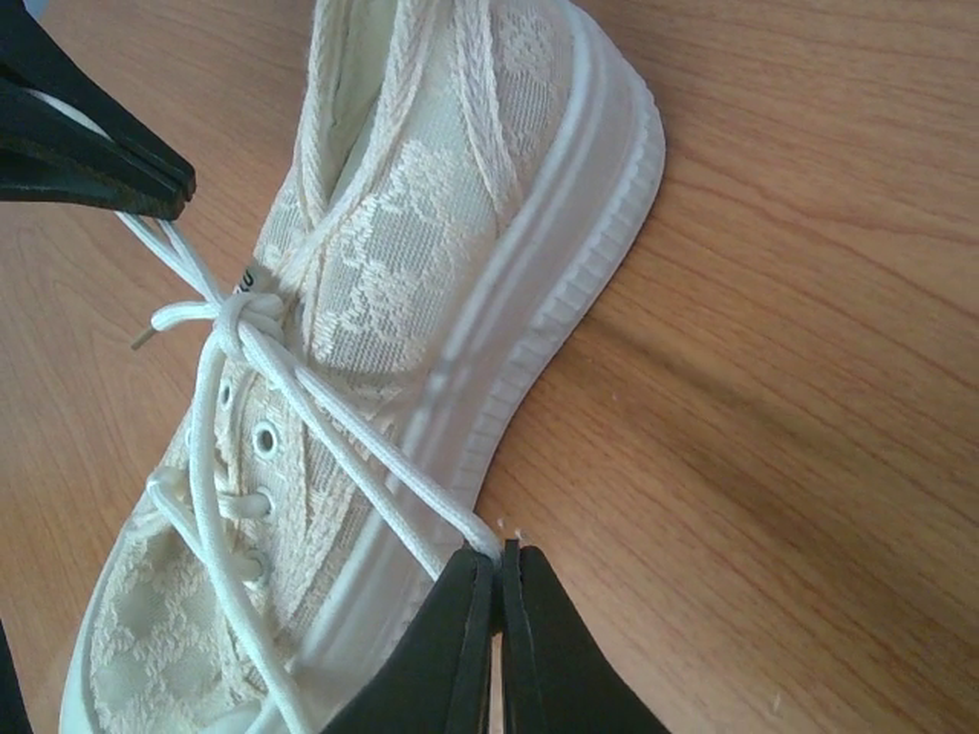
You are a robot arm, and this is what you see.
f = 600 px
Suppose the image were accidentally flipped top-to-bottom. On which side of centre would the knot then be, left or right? left
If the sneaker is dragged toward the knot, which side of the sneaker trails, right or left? right
